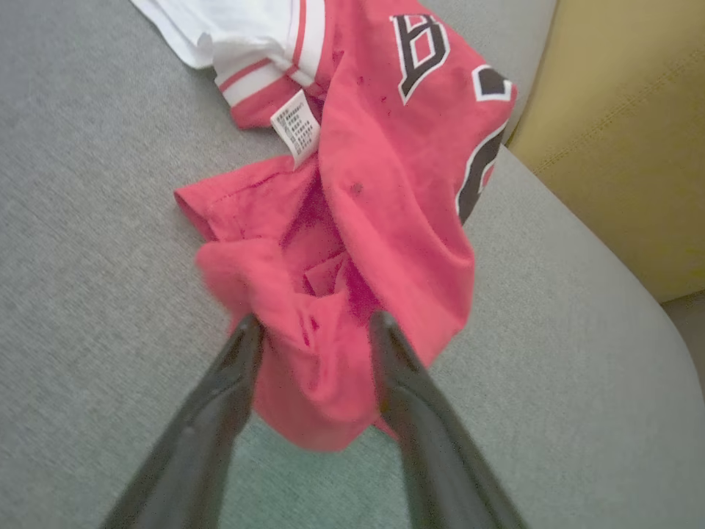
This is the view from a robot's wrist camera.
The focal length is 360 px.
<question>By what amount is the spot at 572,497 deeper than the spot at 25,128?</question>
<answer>64 millimetres</answer>
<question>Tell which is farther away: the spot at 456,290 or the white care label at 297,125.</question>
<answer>the white care label at 297,125</answer>
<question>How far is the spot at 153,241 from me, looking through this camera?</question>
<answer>156 millimetres</answer>
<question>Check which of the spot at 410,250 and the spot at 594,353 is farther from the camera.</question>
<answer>the spot at 594,353</answer>
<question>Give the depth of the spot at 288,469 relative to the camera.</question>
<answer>147 millimetres</answer>
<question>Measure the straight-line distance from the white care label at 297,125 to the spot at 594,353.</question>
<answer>269 millimetres</answer>
